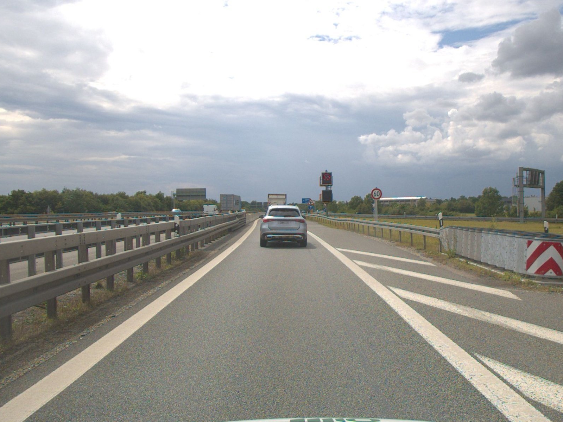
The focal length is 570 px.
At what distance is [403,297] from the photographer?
32.8ft

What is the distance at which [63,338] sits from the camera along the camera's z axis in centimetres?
698

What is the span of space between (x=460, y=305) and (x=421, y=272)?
5.03 metres

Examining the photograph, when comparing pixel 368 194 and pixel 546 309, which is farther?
pixel 368 194

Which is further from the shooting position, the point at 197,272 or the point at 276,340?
the point at 197,272

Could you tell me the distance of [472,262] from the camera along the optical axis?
1603 centimetres

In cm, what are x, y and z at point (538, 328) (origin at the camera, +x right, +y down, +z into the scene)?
(338, 147, 737)

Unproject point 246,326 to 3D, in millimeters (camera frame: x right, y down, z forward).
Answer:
(-471, 1464, 7604)

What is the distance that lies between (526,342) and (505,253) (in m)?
7.42

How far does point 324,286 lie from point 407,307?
279 cm

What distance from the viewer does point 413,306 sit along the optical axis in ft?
29.1

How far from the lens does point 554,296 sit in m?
10.2

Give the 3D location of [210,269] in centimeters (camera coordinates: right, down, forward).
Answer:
(-182, 144, 1473)

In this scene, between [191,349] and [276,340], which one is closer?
[191,349]

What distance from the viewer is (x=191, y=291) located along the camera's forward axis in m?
10.8

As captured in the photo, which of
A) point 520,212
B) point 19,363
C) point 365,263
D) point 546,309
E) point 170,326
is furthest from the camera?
point 520,212

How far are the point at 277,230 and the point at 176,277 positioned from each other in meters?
8.45

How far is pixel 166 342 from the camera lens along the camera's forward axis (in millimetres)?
6623

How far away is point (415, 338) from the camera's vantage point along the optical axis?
6728 millimetres

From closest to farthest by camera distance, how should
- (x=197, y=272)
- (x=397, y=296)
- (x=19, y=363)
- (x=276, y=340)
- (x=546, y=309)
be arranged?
1. (x=19, y=363)
2. (x=276, y=340)
3. (x=546, y=309)
4. (x=397, y=296)
5. (x=197, y=272)

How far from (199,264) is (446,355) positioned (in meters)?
11.4

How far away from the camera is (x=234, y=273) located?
13708 millimetres

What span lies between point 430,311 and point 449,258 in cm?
954
